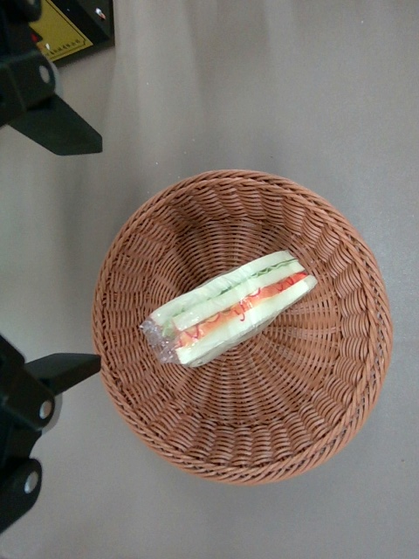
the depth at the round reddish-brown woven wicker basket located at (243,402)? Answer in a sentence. The round reddish-brown woven wicker basket located at (243,402) lies at roughly 348 mm from the camera.
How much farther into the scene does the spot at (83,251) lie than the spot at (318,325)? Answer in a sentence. Seen from the camera, the spot at (83,251) lies further off than the spot at (318,325) by about 125 mm.
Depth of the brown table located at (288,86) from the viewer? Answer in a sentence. The brown table located at (288,86) lies at roughly 356 mm from the camera.
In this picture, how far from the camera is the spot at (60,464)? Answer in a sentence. The spot at (60,464) has a depth from the camera of 452 mm.
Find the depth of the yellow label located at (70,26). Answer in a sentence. Relative to the camera, the yellow label located at (70,26) sits at a depth of 402 mm.
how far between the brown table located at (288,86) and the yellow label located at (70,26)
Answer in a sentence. The brown table located at (288,86) and the yellow label located at (70,26) are 272 mm apart.
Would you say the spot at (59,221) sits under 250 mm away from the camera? No.
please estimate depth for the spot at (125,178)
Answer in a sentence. Seen from the camera, the spot at (125,178) lies at a depth of 428 mm.
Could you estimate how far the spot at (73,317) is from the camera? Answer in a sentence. The camera sees the spot at (73,317) at a depth of 452 mm.
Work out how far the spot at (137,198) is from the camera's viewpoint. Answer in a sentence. From where the picture was taken, the spot at (137,198) is about 421 mm away.
